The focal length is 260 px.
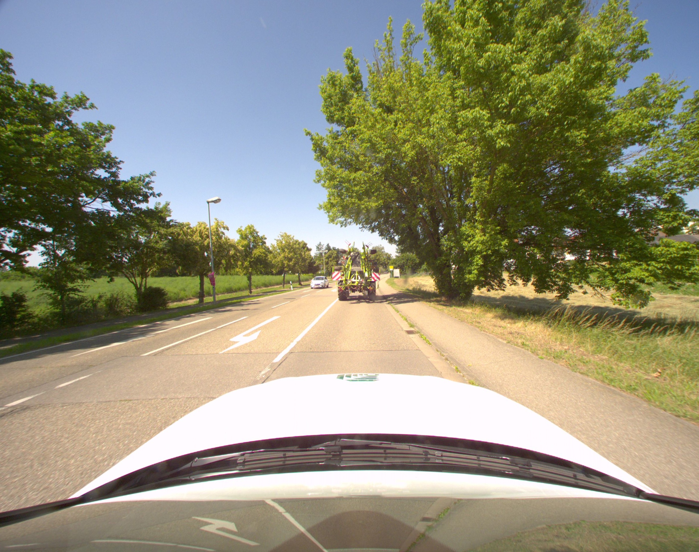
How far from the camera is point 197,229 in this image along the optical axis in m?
20.6

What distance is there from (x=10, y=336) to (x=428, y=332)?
15.1 meters

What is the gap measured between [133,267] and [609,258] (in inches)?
977

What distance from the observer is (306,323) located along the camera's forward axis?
27.7ft

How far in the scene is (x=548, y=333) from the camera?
691 centimetres

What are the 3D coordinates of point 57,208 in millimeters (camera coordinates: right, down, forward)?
(-13728, -3008, 12071)

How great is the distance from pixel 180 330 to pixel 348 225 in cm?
861

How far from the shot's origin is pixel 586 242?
27.0ft

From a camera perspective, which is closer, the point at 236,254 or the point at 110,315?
the point at 110,315

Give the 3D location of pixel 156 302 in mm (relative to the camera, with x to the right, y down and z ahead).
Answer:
(-13256, 1867, 17515)

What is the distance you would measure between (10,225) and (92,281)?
6.82 meters

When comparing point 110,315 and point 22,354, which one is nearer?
point 22,354

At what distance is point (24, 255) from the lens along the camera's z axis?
10.6 m

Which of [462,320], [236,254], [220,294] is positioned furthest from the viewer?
[220,294]

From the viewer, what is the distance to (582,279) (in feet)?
28.8

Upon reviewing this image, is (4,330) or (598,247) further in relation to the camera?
(4,330)

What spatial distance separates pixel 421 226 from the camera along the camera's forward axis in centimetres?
1643

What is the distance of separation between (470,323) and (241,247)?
2865 centimetres

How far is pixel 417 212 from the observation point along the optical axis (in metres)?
11.7

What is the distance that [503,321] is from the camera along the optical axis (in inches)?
333

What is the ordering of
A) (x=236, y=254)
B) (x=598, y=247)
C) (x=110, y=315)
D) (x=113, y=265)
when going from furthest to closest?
(x=236, y=254) > (x=113, y=265) > (x=110, y=315) > (x=598, y=247)

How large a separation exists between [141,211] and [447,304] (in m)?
15.8

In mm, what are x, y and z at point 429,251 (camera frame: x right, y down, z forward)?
(4357, -1331, 15179)
